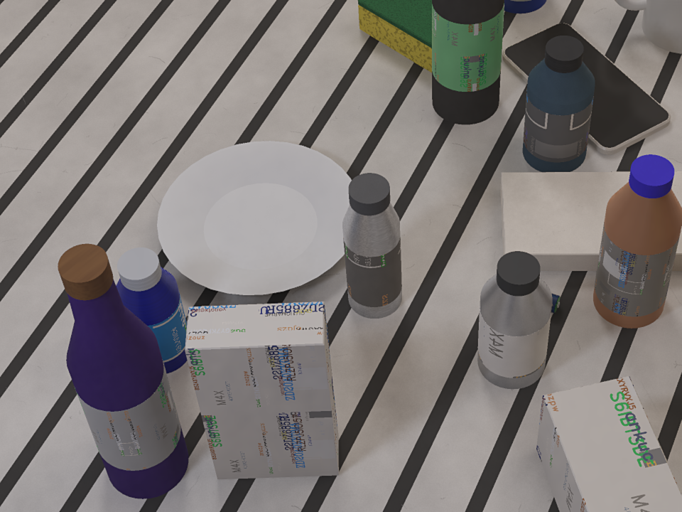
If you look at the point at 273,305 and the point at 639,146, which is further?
the point at 639,146

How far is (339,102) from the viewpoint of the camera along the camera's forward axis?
3.910 feet

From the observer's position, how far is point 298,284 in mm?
1039

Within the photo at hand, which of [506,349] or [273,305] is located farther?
[506,349]

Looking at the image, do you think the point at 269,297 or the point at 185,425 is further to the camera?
the point at 269,297

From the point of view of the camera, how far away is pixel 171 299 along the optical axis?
3.158 feet

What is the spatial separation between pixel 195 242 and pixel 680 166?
0.414 metres

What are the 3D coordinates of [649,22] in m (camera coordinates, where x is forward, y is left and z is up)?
(1.210, -0.283, 0.214)

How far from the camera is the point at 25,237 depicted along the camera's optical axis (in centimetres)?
111.0

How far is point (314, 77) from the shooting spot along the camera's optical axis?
1.215m

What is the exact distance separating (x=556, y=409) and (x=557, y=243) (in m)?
0.195

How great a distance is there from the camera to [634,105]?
3.798ft

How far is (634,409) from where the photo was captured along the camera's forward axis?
88.7cm

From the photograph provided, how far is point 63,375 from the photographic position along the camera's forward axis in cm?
101.8

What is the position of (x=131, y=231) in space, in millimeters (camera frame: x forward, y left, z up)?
(1108, 176, 21)

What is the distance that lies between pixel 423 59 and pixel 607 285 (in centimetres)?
31.7

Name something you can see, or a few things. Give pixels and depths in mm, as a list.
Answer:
- bottle (558,108): 1062 mm

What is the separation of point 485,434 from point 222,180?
32.6cm
